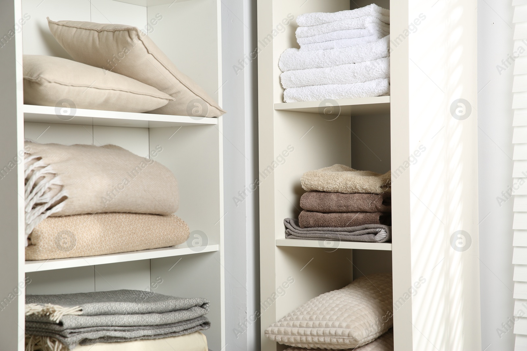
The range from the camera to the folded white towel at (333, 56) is 185 cm.
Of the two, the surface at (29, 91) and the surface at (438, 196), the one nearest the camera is the surface at (29, 91).
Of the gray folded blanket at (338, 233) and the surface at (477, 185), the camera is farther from the surface at (477, 185).
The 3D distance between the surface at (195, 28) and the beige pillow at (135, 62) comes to 25 cm.
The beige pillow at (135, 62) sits 171 cm from the camera.
